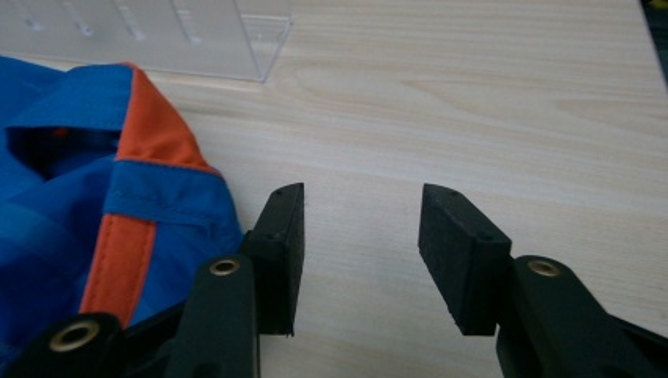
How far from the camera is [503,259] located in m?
0.07

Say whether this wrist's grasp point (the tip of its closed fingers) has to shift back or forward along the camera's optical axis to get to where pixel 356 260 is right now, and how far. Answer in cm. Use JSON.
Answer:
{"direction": "forward", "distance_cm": 4.1}

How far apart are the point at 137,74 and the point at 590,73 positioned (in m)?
0.24

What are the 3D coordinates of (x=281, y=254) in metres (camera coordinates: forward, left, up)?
(0.072, 0.011, -0.014)

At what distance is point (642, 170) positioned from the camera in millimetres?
163

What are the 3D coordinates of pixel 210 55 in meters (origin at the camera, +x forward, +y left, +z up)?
(0.205, 0.074, 0.080)

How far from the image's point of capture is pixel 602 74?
0.20 meters

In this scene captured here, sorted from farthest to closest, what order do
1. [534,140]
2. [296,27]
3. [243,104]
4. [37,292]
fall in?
[296,27] > [243,104] > [534,140] > [37,292]

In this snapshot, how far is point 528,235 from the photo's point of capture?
5.98 inches

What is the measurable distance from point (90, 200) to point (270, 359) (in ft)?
0.36

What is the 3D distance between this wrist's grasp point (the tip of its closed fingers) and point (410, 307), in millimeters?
56

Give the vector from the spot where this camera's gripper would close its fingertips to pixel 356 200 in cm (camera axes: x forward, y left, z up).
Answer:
(5.6, -0.3, 0.1)

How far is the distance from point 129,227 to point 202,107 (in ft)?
0.39

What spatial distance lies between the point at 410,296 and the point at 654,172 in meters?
0.13

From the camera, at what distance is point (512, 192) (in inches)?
6.41

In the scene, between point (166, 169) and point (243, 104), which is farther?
point (243, 104)

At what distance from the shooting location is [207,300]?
0.06 metres

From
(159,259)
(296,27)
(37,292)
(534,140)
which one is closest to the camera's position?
(159,259)

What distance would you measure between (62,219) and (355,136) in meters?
0.14

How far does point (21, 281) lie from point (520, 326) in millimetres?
179

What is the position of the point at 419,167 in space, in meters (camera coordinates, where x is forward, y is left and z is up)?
(0.174, -0.044, 0.011)

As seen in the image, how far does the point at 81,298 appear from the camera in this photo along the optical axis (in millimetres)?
155

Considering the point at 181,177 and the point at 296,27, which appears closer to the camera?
the point at 181,177

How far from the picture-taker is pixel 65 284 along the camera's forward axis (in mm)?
152

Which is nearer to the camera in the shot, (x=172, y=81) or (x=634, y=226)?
(x=634, y=226)

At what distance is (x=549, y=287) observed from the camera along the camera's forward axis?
62 mm

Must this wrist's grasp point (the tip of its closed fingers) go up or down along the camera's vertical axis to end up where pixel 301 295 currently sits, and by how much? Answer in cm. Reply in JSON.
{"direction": "down", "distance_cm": 3.9}
